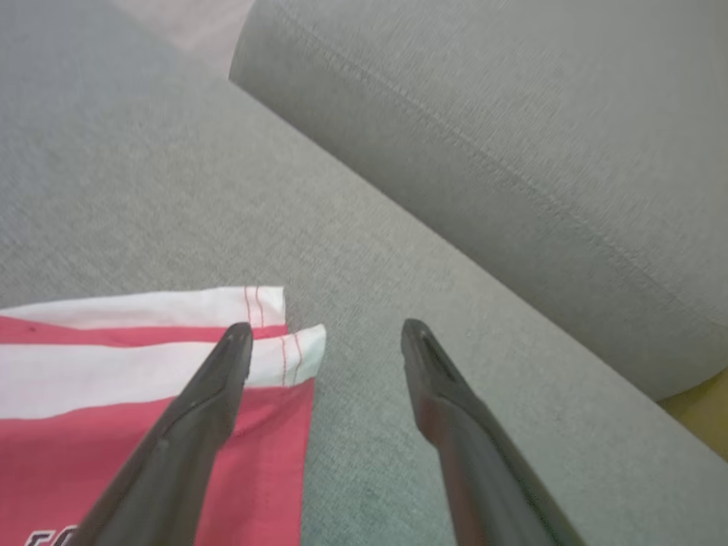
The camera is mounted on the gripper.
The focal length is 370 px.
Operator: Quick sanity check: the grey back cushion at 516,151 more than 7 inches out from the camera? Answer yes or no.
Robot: Yes
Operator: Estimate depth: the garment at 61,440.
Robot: 4.0 inches
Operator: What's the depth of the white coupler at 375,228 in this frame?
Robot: Can't see any white coupler
